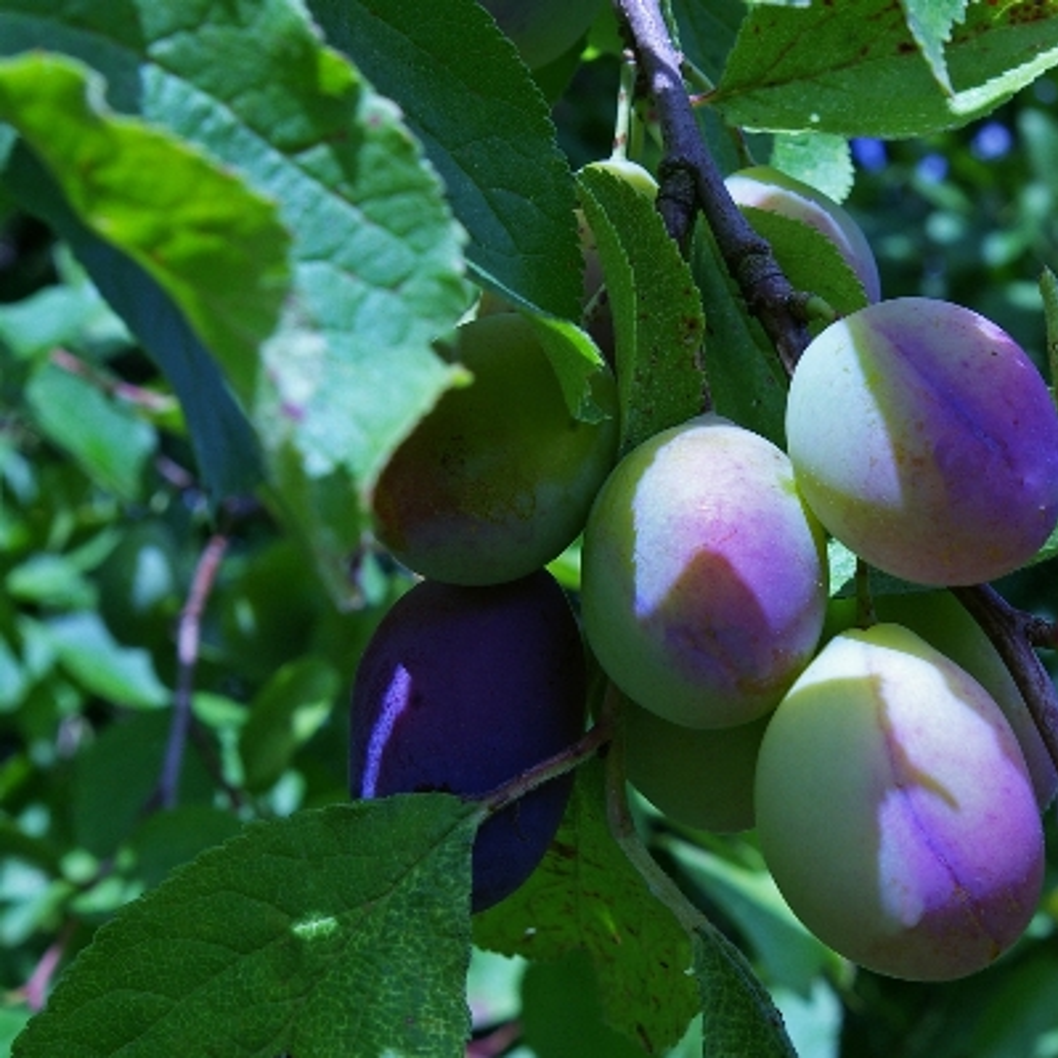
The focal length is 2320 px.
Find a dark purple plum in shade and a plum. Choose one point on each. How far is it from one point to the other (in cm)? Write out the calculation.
Dark purple plum in shade: at (473, 711), depth: about 31.3 cm
Plum: at (900, 810), depth: about 28.8 cm
Gap in the image plane: about 5.7 cm
Depth gap = 31.3 - 28.8 = 2.5 cm
Total distance = sqrt(gap in the image plane^2 + depth gap^2) = sqrt(5.7^2 + 2.5^2) = 6.2 cm
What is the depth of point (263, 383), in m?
0.226
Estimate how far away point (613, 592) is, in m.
0.298
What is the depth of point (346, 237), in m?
0.246
